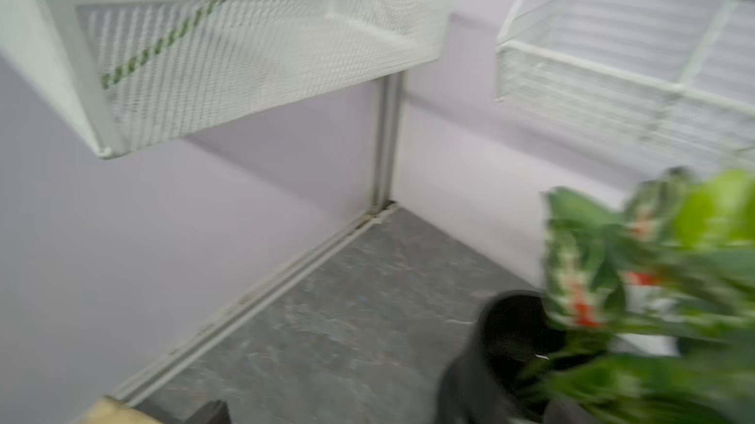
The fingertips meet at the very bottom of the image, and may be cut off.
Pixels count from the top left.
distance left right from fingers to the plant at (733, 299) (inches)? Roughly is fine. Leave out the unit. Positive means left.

-5

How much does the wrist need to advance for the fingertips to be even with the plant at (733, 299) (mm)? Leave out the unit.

40

